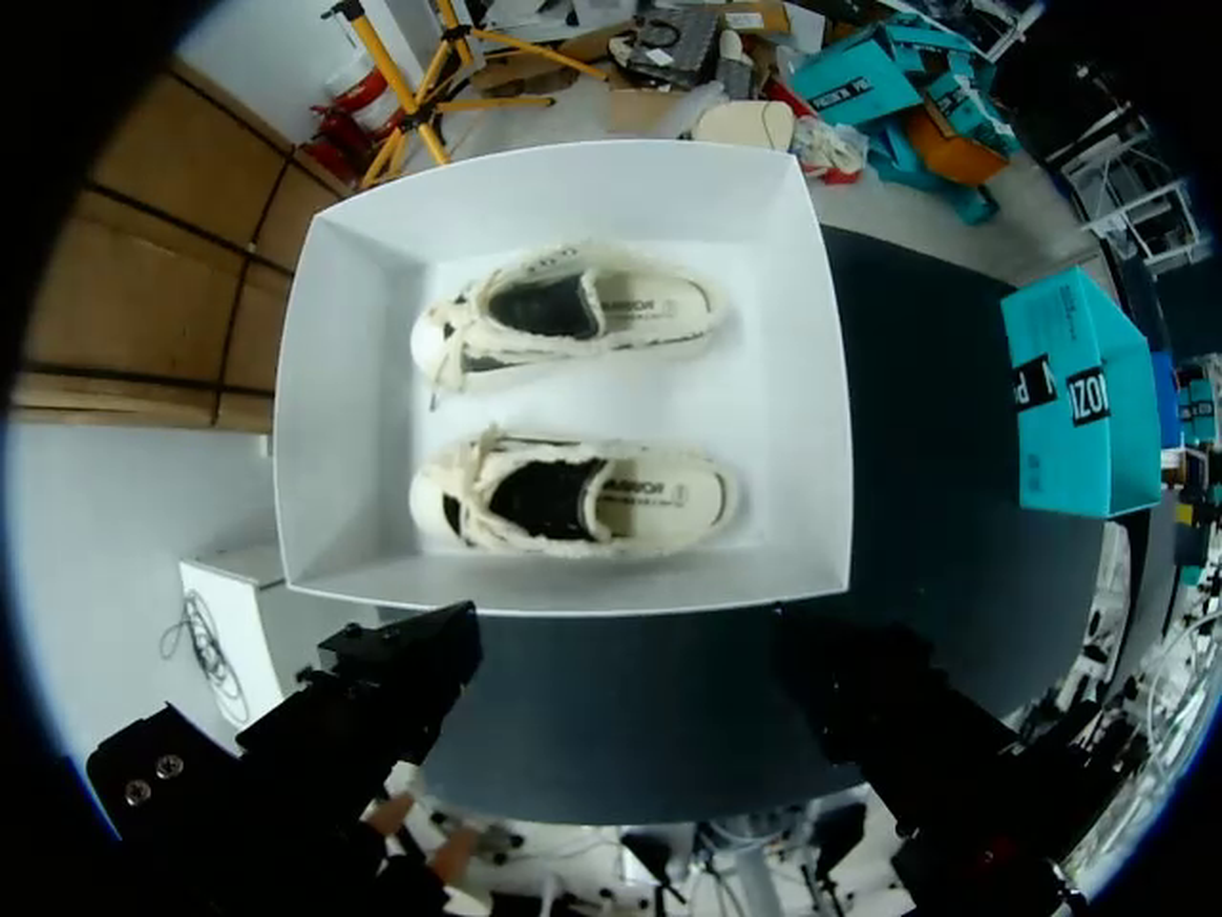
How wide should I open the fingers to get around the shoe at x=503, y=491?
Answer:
~7.5 cm
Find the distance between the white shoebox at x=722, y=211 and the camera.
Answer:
~27.7 cm
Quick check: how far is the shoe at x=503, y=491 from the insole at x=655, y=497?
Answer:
~11.7 cm
